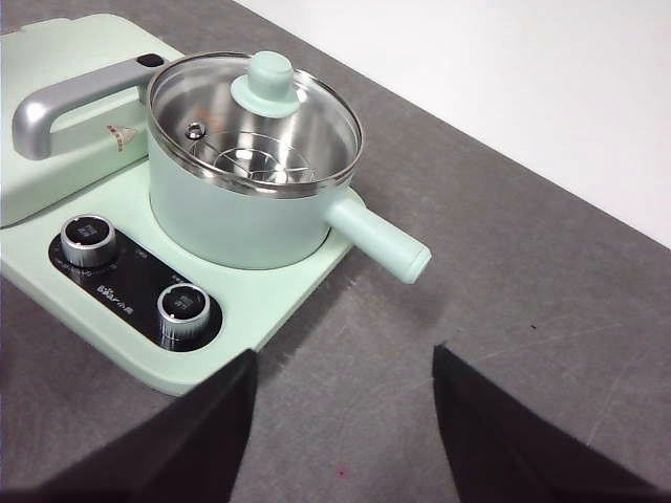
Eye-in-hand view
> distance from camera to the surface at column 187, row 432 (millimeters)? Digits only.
81
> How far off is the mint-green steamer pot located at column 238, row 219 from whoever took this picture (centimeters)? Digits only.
32.4
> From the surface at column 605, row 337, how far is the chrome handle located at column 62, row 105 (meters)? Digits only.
0.547
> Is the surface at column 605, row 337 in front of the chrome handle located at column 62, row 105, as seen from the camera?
no
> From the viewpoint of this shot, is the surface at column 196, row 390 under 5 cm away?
no
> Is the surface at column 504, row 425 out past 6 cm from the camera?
yes
